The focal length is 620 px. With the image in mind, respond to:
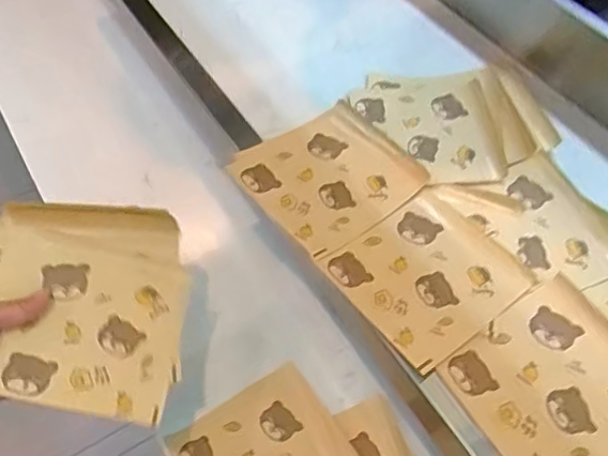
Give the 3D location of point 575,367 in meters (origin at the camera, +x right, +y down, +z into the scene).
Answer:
(0.213, 0.110, 0.484)

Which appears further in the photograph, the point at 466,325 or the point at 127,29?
the point at 127,29

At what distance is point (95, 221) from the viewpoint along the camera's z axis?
1.783ft

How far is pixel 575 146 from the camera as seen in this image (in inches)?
24.08

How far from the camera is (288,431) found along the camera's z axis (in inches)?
22.88

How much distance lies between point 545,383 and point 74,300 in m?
0.390

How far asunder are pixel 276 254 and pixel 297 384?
15.2 centimetres

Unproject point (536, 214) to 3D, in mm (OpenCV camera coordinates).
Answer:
(216, -12, 571)

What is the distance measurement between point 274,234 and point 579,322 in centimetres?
33.8

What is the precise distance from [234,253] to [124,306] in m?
0.207

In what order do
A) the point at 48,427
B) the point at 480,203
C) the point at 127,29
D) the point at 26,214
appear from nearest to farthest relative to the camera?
the point at 26,214, the point at 480,203, the point at 127,29, the point at 48,427

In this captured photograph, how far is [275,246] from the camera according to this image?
70.0 centimetres

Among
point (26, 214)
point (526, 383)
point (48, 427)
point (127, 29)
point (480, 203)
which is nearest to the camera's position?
point (526, 383)

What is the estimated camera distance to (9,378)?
477 millimetres

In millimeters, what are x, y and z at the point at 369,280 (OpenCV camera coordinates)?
(56, 45, 527)

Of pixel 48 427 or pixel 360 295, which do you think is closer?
pixel 360 295

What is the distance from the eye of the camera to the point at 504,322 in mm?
506

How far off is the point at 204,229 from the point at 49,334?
0.282 m

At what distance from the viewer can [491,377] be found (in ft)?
1.572

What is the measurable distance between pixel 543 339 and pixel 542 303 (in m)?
0.033

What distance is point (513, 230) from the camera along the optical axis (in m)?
0.561

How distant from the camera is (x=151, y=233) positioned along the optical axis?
1.837ft

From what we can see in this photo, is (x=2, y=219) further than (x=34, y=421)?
No
